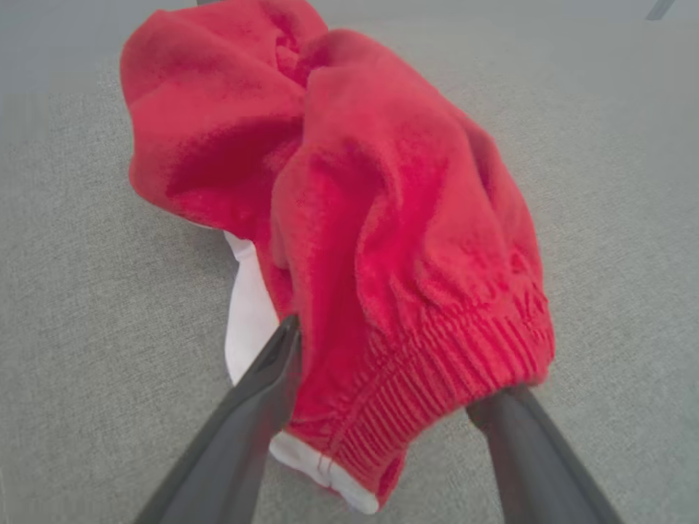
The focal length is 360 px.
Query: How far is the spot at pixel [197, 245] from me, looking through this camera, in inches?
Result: 6.4 inches.
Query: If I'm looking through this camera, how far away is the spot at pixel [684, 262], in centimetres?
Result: Looks like 19.4 centimetres.
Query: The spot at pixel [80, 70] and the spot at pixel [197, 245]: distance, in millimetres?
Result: My estimate is 159 millimetres.
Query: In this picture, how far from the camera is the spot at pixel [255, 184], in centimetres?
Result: The depth is 13.9 centimetres.
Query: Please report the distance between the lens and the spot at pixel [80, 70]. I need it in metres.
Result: It's about 0.224 metres away.
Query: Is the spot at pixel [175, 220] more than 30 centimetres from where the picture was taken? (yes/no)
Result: No.
